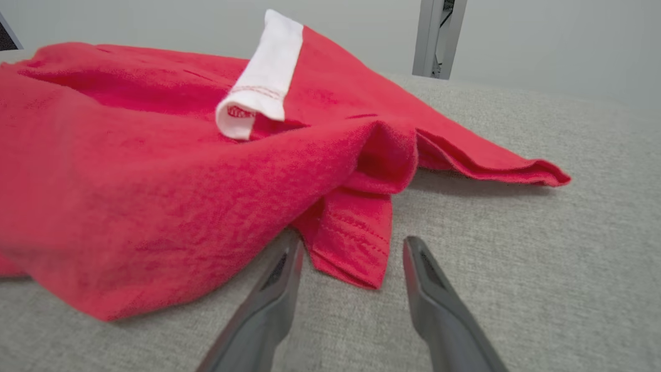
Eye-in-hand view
Compute the depth of pixel <444, 292> in camera coordinates.

~3.0 inches

Compared with pixel <487, 103>, is pixel <507, 248> closer to the camera? Write 1 for yes and 0 for no.

1

Which is closer to the camera if you compare pixel <207, 279> and pixel <624, 48>?

pixel <207, 279>

Measure the straight-line distance from pixel <207, 279> to pixel <507, 248>.

~4.7 inches

